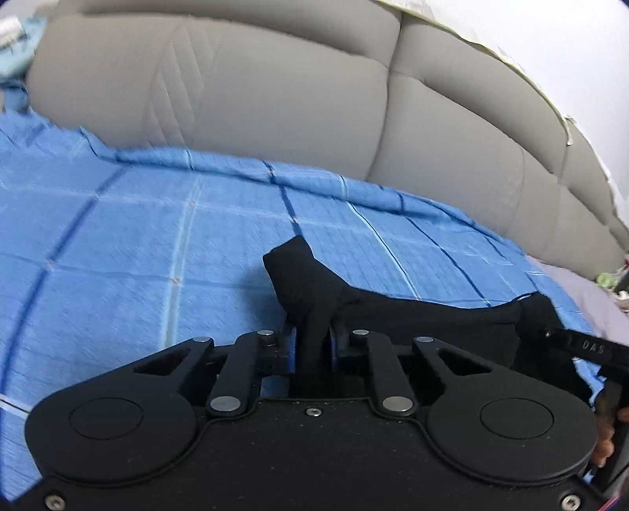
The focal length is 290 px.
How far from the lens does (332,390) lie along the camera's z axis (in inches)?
4.89

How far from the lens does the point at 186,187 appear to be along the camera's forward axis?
0.919ft

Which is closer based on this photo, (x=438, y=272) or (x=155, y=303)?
(x=155, y=303)

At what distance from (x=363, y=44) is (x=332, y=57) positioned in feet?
0.23

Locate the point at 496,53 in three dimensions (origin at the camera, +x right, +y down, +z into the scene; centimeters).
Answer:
(39.5, -42.3, 43.7)

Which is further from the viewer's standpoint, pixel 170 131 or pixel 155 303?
pixel 170 131

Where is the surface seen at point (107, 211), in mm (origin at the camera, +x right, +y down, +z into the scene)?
(-177, -32, 206)

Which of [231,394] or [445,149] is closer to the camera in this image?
[231,394]

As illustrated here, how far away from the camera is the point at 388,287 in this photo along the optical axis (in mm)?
242

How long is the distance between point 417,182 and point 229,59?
1.195 ft

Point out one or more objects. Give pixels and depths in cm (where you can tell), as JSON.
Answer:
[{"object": "black pants", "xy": [413, 315]}, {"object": "blue bedsheet", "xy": [165, 252], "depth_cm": 19.0}, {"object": "headboard", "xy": [275, 102], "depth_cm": 38.1}]

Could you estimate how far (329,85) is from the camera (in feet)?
1.32

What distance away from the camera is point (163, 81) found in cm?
32.3

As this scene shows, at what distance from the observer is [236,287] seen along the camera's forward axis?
0.19 meters

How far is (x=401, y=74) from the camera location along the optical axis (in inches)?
17.72

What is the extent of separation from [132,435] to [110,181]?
0.29m

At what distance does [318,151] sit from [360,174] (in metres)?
0.08

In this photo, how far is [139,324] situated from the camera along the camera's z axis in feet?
0.44
